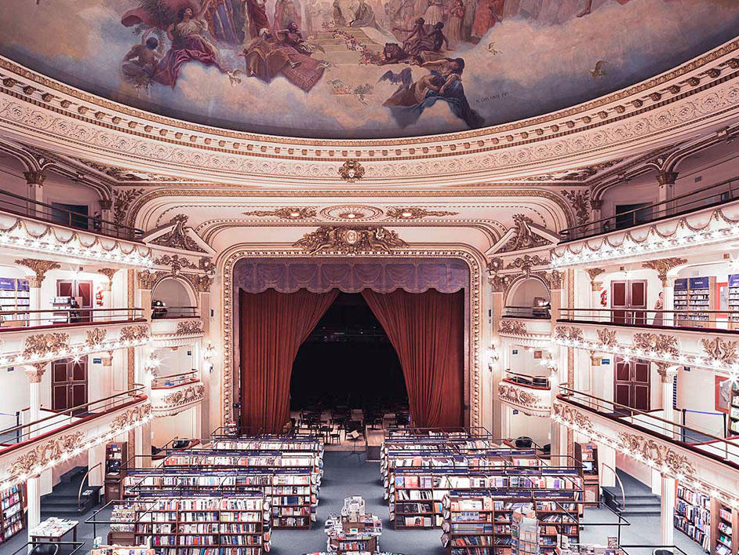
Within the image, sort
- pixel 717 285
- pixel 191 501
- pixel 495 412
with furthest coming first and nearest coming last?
pixel 495 412 > pixel 717 285 > pixel 191 501

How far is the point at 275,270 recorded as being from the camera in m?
16.1

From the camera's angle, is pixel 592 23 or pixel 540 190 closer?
pixel 592 23

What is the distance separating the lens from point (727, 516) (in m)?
10.00

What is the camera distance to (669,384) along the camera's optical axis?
9800mm

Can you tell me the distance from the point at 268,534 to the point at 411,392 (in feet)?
27.6

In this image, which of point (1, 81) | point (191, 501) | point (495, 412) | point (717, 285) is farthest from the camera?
point (495, 412)

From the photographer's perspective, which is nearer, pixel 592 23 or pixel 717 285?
pixel 592 23

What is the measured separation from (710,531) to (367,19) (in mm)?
12711

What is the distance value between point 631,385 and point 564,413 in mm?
2469

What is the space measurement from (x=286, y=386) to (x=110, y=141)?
10076 millimetres

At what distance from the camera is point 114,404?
11641 mm

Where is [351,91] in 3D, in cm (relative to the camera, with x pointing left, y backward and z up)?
(42, -1065, 409)

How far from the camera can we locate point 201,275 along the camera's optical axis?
15.2 m

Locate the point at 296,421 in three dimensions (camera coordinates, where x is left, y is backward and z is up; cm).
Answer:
(279, -1777, -542)

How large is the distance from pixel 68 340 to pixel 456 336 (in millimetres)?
12291

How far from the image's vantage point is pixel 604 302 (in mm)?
13350

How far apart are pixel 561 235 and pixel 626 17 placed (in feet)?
17.7

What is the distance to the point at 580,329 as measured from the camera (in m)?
11.7

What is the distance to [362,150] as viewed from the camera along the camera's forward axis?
11.1m

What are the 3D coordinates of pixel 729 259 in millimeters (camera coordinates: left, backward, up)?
(-7283, -10000, 354)

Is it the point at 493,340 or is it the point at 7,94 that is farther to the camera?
the point at 493,340

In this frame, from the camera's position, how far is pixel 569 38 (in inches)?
375
